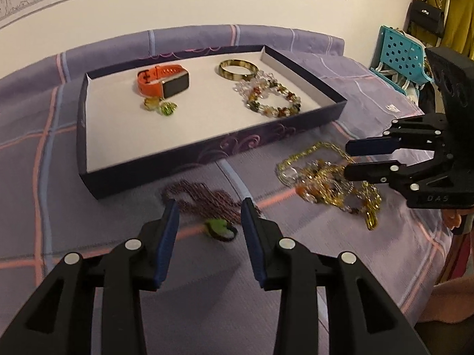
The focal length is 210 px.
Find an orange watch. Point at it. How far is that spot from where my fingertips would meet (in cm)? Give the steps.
Where the fingertips would meet: at (208, 206), depth ~ 13.1 cm
Orange watch: at (166, 80), depth ~ 22.7 cm
Forward = object depth - fingertip depth = 22.7 - 13.1 = 9.6 cm
Right of the fingertips ~ -4.8 cm
Down from the fingertips ~ -11.5 cm
Straight-line distance = sqrt(forward**2 + right**2 + down**2) = sqrt(9.6**2 + (-4.8)**2 + (-11.5)**2) = 15.7 cm
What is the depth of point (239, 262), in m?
0.123
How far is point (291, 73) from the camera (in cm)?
29.8
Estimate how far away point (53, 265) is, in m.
0.103
